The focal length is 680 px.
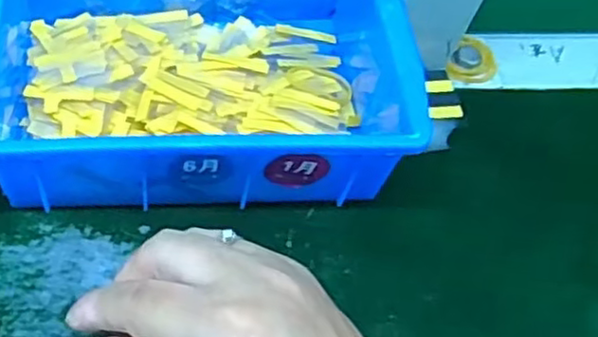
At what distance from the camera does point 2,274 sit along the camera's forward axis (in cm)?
29.5

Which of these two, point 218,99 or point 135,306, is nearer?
point 135,306

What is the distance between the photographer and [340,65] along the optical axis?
15.21 inches

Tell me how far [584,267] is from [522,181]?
5.3 cm

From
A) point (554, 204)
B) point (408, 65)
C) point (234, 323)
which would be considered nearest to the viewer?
point (234, 323)

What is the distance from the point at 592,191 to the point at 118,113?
0.825 feet

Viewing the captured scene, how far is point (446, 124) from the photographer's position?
0.372 m

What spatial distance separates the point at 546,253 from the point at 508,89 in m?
0.100

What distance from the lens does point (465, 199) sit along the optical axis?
37.4 centimetres

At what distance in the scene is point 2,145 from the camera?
0.859 ft

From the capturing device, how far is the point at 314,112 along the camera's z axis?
358 millimetres

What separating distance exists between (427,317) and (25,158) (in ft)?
0.628

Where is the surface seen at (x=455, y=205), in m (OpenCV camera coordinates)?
(0.077, 0.018, 0.370)

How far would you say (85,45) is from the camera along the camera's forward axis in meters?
0.347

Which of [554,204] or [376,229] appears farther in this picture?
[554,204]

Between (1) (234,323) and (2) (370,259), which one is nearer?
(1) (234,323)

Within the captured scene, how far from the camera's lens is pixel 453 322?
1.077ft

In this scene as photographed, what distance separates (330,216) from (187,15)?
138mm

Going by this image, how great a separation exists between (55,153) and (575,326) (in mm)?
244

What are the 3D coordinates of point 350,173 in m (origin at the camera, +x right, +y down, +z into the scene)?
(0.022, 0.002, 0.318)

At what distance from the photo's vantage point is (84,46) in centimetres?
34.6

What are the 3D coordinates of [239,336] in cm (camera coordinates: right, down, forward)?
(-1.8, 4.9, 20.2)

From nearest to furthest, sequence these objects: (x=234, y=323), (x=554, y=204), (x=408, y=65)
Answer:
1. (x=234, y=323)
2. (x=408, y=65)
3. (x=554, y=204)
